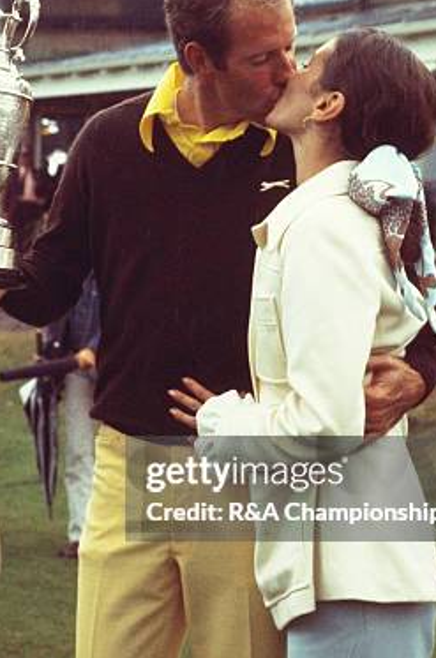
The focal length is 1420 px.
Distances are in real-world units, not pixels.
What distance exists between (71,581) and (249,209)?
378 centimetres

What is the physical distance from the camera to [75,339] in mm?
6483

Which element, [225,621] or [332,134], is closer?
[332,134]

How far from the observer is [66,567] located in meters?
6.36

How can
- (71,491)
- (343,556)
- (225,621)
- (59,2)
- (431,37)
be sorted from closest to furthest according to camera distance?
(343,556) < (225,621) < (71,491) < (431,37) < (59,2)

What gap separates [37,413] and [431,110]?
4.63 meters

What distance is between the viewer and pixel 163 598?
2561 millimetres

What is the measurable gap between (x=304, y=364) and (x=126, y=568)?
793 millimetres

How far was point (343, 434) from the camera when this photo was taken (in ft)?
6.33

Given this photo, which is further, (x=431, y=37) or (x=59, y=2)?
(x=59, y=2)

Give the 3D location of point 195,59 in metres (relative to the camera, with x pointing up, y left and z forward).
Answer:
(0.49, 0.04, 2.57)

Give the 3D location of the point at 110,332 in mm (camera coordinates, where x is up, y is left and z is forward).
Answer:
(-7, 203, 2673)

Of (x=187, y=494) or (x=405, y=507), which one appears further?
(x=187, y=494)

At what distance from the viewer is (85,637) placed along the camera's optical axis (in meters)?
2.60

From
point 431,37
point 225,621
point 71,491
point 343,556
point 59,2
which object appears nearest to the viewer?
point 343,556

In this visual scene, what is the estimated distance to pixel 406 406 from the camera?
209 cm

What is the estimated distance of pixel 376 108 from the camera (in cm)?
205

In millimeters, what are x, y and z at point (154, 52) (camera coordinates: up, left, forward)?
(3041, 697, 15509)

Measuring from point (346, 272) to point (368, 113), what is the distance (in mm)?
271

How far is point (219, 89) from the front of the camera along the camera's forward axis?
258 cm

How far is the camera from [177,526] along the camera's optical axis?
253 centimetres

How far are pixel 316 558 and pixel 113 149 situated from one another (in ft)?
3.28

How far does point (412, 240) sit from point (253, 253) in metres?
0.54
